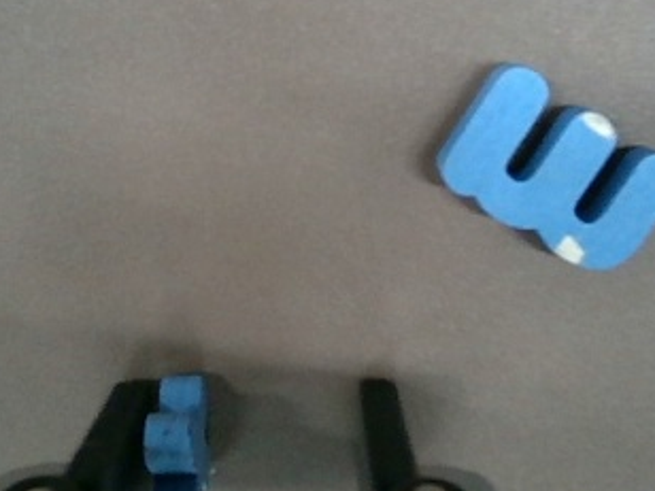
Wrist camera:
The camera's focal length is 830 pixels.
Need depth of the surface at x=247, y=370 from the camera.
Options: 15.8 cm | 27.2 cm
15.8 cm
The surface at x=488, y=1 is how far from the camera?
Options: 3.9 cm | 13.7 cm | 2.1 cm | 7.3 cm
13.7 cm
Depth reading at the small blue letter at x=177, y=462?
Options: 6.8 cm | 14.2 cm
14.2 cm
Distance of the surface at x=371, y=73 from the lens?
Options: 14.1 cm | 9.8 cm | 6.8 cm
14.1 cm
Which is closer to where the photo was taken from, the surface at x=566, y=426 or the surface at x=498, y=71?
Options: the surface at x=566, y=426 | the surface at x=498, y=71
the surface at x=498, y=71
Work out how far the surface at x=343, y=275 is from the camera's viewpoint.
Options: 25.1 cm | 5.6 cm | 9.2 cm | 15.2 cm
15.2 cm
